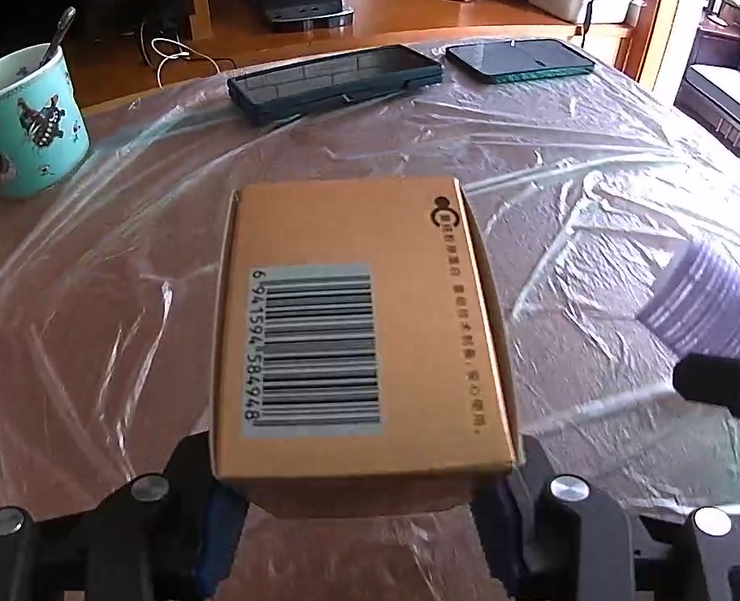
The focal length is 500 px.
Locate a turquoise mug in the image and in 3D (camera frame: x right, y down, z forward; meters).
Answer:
(24, 129), at (-0.216, -0.105, 0.244)

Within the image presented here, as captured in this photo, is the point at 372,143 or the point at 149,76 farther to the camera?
the point at 149,76

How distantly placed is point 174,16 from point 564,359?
1.315 metres

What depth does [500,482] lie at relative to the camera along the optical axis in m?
0.080

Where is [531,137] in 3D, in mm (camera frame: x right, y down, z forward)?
(115, -114, 328)

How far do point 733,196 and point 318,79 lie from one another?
328 millimetres

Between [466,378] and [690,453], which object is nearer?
[466,378]

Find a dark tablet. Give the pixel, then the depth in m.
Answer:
(333,82), 0.333 m

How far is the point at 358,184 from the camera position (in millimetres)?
90

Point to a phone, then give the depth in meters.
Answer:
(520, 60), 0.404 meters

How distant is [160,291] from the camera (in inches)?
8.97

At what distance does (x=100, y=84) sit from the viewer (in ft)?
3.196

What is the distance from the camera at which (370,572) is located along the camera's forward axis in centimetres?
15.3

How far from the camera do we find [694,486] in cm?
16.9

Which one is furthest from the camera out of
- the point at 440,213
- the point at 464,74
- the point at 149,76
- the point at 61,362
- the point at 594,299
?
the point at 149,76

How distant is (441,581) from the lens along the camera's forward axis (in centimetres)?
15.1

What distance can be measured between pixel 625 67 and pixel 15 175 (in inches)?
72.62

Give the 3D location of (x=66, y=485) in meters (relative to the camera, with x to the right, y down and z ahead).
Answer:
(-0.120, 0.075, 0.162)

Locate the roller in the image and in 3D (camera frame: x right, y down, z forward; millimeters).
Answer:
(723, 312), at (116, 5, 134)

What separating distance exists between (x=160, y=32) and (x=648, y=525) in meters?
1.404

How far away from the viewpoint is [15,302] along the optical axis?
0.218 metres

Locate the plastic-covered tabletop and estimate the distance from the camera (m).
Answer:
(53, 365), 0.197 m

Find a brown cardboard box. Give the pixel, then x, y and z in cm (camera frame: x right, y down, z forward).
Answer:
(361, 324), at (-0.1, 0.4, 7.5)
